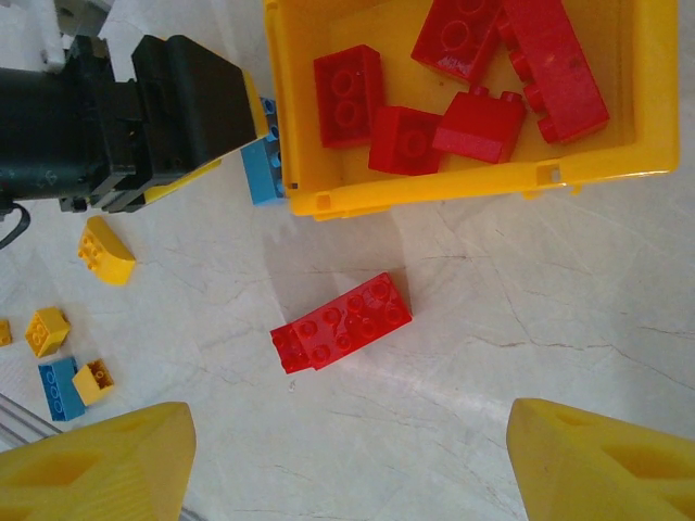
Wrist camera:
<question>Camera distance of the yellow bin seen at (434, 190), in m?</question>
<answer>The z-distance from the camera to the yellow bin seen at (434, 190) is 0.160 metres.</answer>
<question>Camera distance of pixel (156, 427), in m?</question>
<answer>The z-distance from the camera to pixel (156, 427) is 0.077 metres.</answer>
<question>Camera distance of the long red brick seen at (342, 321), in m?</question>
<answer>The z-distance from the camera to the long red brick seen at (342, 321) is 0.244 metres.</answer>
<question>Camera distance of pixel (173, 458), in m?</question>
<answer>The z-distance from the camera to pixel (173, 458) is 0.083 metres.</answer>
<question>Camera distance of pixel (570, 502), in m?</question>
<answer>The z-distance from the camera to pixel (570, 502) is 0.069 metres.</answer>
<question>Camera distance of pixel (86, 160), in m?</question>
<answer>The z-distance from the camera to pixel (86, 160) is 0.185 metres.</answer>
